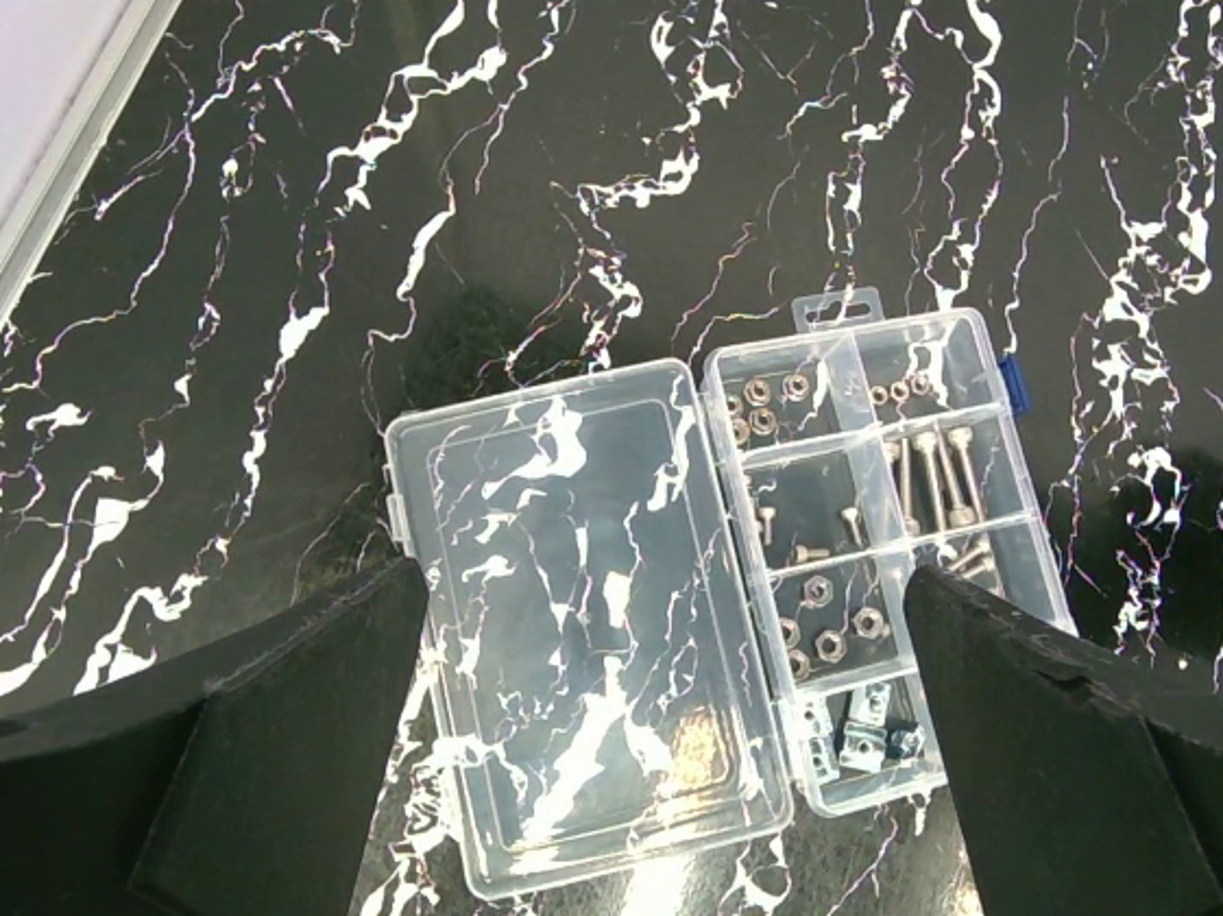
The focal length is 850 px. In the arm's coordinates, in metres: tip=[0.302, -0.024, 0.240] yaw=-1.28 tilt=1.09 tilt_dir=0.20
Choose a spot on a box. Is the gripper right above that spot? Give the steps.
Box: at (633, 714)
Spot straight below the gripper: (581, 636)
Gap right in the image: about 0.023 m
Gap up in the image: about -0.033 m
Image right, in the arm's axes = (cos(yaw), sin(yaw)) = (cos(-1.28), sin(-1.28)) = (0.287, -0.958)
Image up, in the arm's axes = (-sin(yaw), cos(yaw)) = (0.958, 0.287)
Move = gap right * image right + gap up * image up = 0.023 * (0.287, -0.958) + (-0.033) * (0.958, 0.287) = (-0.025, -0.032) m
Goal = tip + move = (0.302, -0.024) + (-0.025, -0.032) = (0.277, -0.056) m
Distance to move = sqrt((-0.025)^2 + (-0.032)^2) = 0.041 m
Lined up (within 0.02 m)? 0.041 >= 0.02, so no
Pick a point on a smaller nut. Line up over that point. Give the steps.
Smaller nut: at (831, 646)
Spot straight below the gripper: (581, 636)
Gap right in the image: about 0.113 m
Gap up in the image: about -0.003 m
Image right, in the arm's axes = (cos(yaw), sin(yaw)) = (cos(-1.28), sin(-1.28)) = (0.287, -0.958)
Image up, in the arm's axes = (-sin(yaw), cos(yaw)) = (0.958, 0.287)
Move = gap right * image right + gap up * image up = 0.113 * (0.287, -0.958) + (-0.003) * (0.958, 0.287) = (0.030, -0.109) m
Goal = tip + move = (0.302, -0.024) + (0.030, -0.109) = (0.332, -0.133) m
Distance to move = sqrt(0.030^2 + (-0.109)^2) = 0.113 m
Lined up before moving (within 0.02 m)? 0.113 >= 0.02, so no
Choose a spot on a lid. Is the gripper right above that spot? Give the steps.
Lid: at (559, 515)
Spot straight below the gripper: (581, 636)
Gap right in the image: about -0.011 m
Gap up in the image: about 0.052 m
Image right, in the arm's axes = (cos(yaw), sin(yaw)) = (cos(-1.28), sin(-1.28)) = (0.287, -0.958)
Image up, in the arm's axes = (-sin(yaw), cos(yaw)) = (0.958, 0.287)
Move = gap right * image right + gap up * image up = -0.011 * (0.287, -0.958) + 0.052 * (0.958, 0.287) = (0.047, 0.025) m
Goal = tip + move = (0.302, -0.024) + (0.047, 0.025) = (0.349, 0.001) m
Distance to move = sqrt(0.047^2 + 0.025^2) = 0.053 m
Lined up (within 0.02 m)? 0.053 >= 0.02, so no
